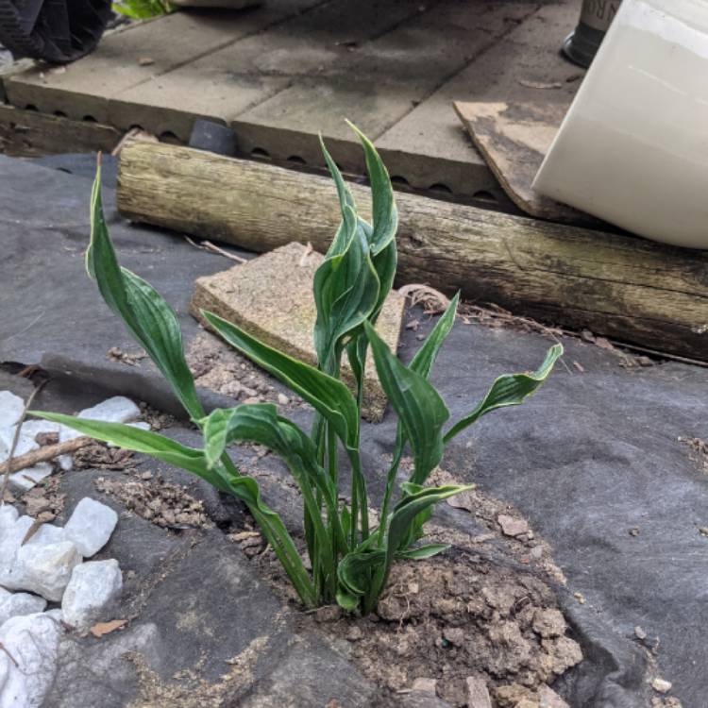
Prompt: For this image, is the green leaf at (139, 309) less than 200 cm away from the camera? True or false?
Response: true

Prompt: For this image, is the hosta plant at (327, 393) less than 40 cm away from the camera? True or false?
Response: false

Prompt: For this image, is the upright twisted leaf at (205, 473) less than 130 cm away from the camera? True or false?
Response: true

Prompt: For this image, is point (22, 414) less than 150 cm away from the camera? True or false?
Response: true

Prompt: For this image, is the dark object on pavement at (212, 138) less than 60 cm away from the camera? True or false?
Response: false

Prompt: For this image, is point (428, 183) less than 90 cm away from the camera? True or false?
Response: false

